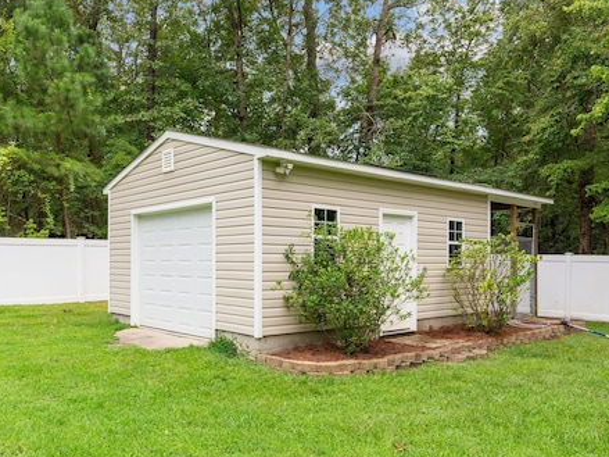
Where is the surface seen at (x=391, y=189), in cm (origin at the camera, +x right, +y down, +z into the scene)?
(137, -60, 764)

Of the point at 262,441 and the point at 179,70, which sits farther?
the point at 179,70

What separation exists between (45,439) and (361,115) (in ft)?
51.1

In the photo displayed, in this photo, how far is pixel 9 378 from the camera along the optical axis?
493cm

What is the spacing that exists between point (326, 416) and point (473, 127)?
14.6m

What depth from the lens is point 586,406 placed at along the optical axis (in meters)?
4.44

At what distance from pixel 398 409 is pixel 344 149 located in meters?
14.2

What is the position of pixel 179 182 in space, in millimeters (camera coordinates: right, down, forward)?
(-1964, -711, 7475)

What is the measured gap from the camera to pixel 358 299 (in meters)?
5.93

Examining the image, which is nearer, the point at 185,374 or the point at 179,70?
the point at 185,374

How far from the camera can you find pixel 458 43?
60.2 feet

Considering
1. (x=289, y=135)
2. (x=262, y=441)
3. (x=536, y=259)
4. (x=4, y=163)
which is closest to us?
(x=262, y=441)

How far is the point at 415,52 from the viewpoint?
1950 cm

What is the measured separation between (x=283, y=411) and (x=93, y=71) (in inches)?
548

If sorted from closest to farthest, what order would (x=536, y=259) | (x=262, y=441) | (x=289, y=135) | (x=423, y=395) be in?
(x=262, y=441), (x=423, y=395), (x=536, y=259), (x=289, y=135)

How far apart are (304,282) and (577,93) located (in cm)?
1004

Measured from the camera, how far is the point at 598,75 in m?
9.63

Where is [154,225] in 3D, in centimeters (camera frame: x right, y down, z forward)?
(-265, -4, 835)

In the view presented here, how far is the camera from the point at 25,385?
4690 mm

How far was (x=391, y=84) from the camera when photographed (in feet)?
57.0

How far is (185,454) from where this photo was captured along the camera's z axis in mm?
3214

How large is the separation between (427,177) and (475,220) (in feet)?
6.39

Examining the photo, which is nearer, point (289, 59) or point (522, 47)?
point (522, 47)
